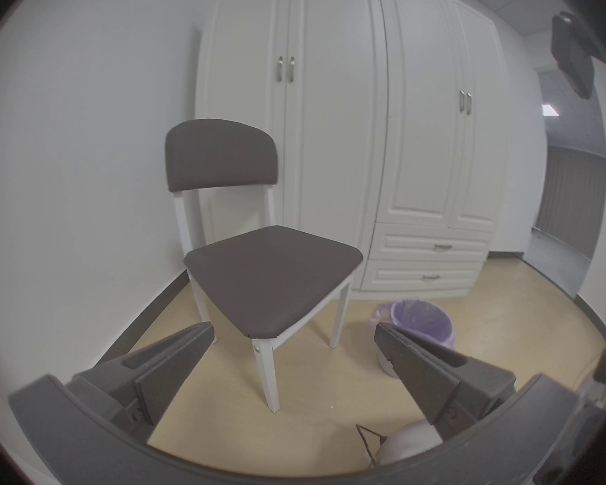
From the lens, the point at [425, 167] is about 640 mm away.
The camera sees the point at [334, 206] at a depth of 732 mm.
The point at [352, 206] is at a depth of 728 mm.
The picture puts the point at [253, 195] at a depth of 717 mm.
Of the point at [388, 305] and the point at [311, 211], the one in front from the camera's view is the point at [388, 305].
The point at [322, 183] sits 695 mm from the camera.
